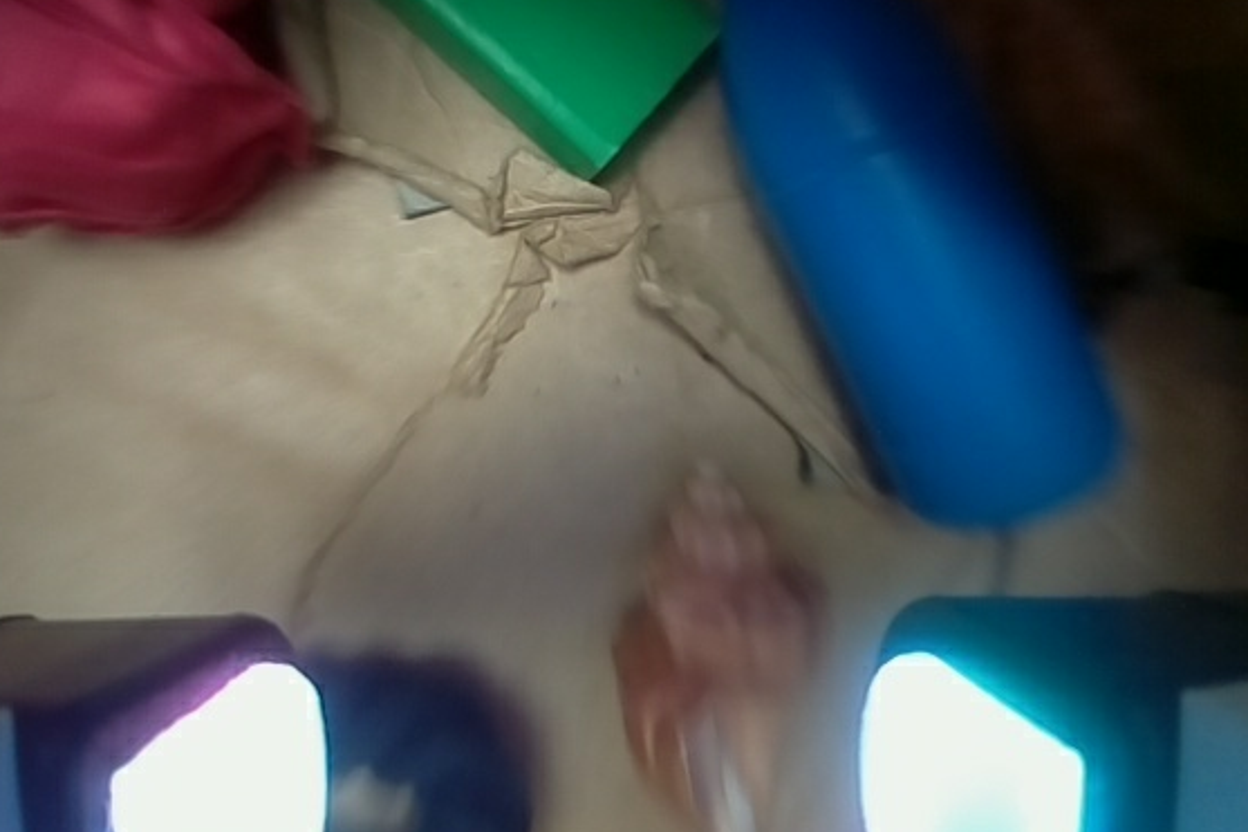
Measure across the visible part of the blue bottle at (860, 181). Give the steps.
True span ≈ 3.3 cm
Edges: (769, 222), (986, 125)
Span in pixels = √((986 − 769)² + (222 − 125)²) = 238 px
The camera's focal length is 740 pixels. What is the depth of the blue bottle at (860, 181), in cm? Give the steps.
Depth = focal length × true span ÷ span in pixels = 740 × 3.3 ÷ 238 = 10.3 cm
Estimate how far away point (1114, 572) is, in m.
0.132
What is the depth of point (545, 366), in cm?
12.5
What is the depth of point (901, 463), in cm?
11.4
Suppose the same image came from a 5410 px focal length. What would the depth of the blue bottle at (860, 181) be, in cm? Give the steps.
Depth = focal length × true span ÷ span in pixels = 5410 × 3.3 ÷ 238 = 75.0 cm
